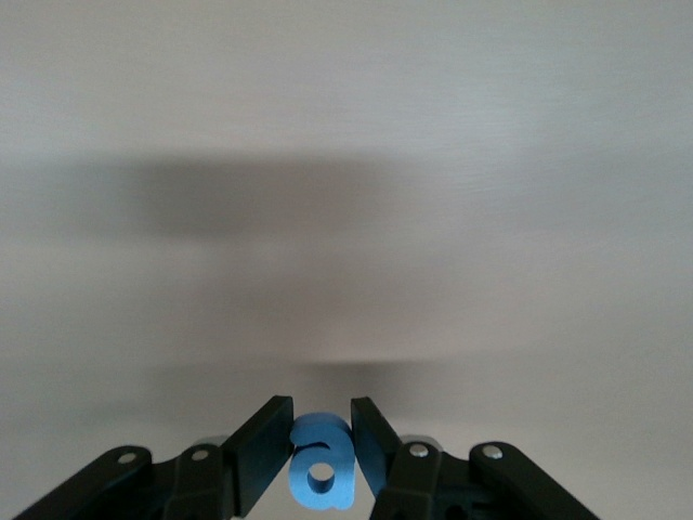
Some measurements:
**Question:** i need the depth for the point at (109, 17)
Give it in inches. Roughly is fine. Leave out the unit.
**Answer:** 6

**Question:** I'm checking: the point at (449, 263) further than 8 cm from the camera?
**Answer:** yes

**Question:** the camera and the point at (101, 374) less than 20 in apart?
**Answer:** yes

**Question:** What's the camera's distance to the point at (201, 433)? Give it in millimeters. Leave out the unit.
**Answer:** 186

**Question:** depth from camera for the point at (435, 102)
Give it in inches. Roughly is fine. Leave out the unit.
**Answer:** 6

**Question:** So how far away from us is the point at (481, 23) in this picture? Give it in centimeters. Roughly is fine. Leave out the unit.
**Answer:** 15

